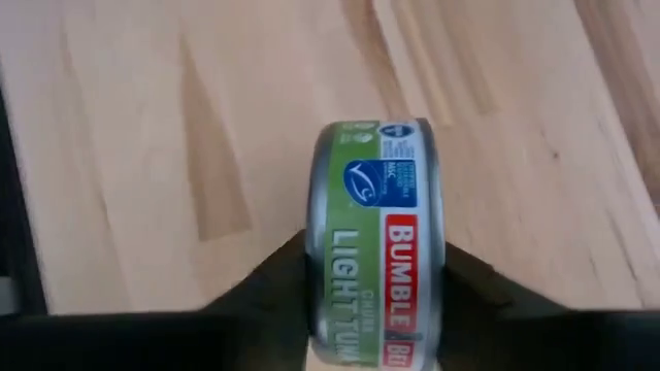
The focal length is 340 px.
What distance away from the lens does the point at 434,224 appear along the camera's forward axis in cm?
8.1

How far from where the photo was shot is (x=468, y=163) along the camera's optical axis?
0.161 m

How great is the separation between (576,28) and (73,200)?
285mm

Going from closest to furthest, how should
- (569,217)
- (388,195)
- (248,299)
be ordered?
(248,299), (388,195), (569,217)

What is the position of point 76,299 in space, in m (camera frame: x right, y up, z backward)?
(-0.151, -0.066, -0.193)

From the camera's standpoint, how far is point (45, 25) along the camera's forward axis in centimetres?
20.7

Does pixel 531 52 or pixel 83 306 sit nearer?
pixel 531 52

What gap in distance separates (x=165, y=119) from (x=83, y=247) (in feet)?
0.296

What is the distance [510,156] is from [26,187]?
27.7 cm

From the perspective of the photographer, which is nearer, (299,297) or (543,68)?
(299,297)

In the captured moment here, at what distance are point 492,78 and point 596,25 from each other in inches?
2.04

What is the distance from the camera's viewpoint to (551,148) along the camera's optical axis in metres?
0.155

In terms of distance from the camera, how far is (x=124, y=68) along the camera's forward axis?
0.196m

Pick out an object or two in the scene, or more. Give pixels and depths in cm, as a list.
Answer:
- tabletop (123,134): 19.4 cm
- green-labelled tuna tin (381,242): 8.0 cm

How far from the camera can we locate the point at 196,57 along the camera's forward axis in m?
0.189

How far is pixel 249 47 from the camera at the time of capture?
0.184m

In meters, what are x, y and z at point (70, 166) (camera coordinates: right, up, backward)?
(-0.159, 0.012, -0.199)

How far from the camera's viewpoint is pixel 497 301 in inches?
2.44
